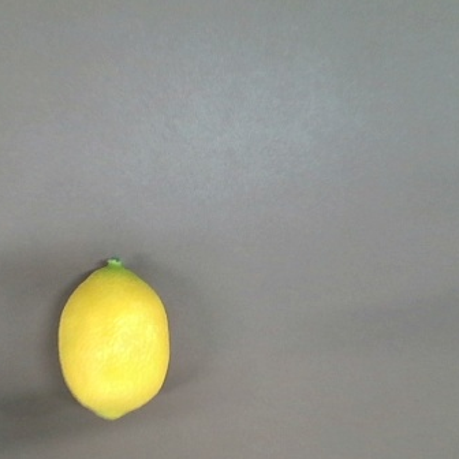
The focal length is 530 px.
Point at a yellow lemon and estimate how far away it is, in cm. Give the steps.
Location: (114, 340)
Endpoints: (68, 298), (160, 389)
Apparent size = sqrt((160 - 68)**2 + (389 - 298)**2) = 129 px
Actual size ~ 7.0 cm
Distance from the camera = focal length * actual size / apparent size = 530 * 7.0 / 129 = 28.8 cm
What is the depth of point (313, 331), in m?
0.33
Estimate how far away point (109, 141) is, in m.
0.30
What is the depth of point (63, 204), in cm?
30.1
